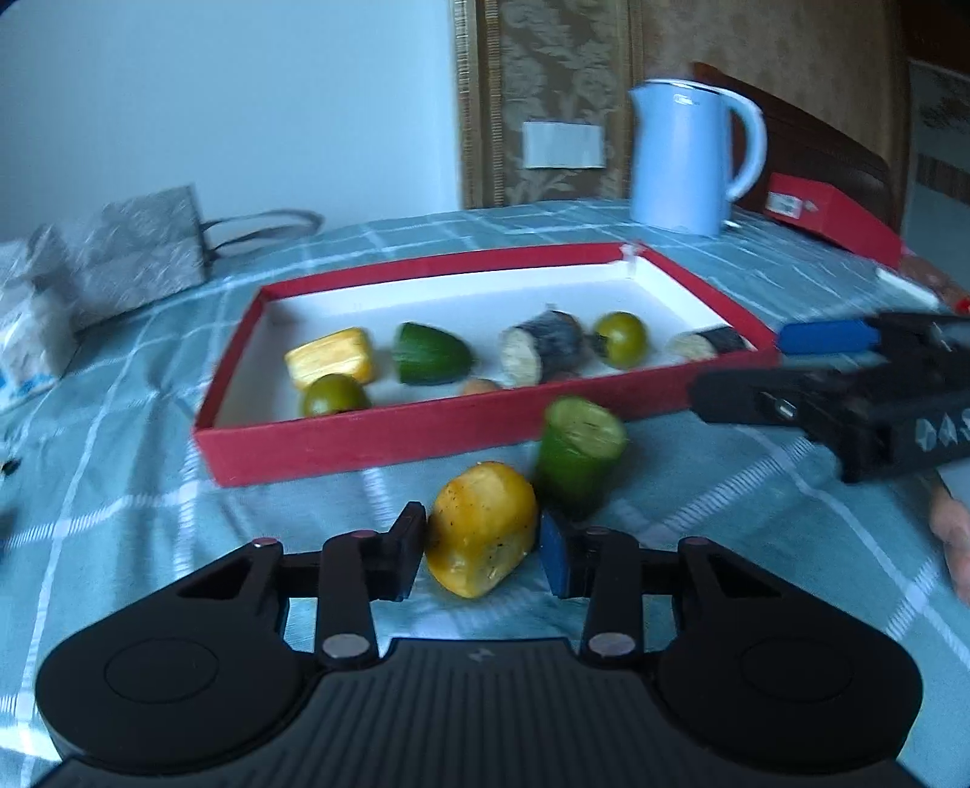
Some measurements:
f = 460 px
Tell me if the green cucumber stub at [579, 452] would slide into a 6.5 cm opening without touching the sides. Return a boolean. true
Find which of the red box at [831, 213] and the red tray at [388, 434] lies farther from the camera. the red box
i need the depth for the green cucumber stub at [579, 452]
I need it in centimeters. 15.3 cm
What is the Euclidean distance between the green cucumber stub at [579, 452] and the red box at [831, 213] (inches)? 31.3 in
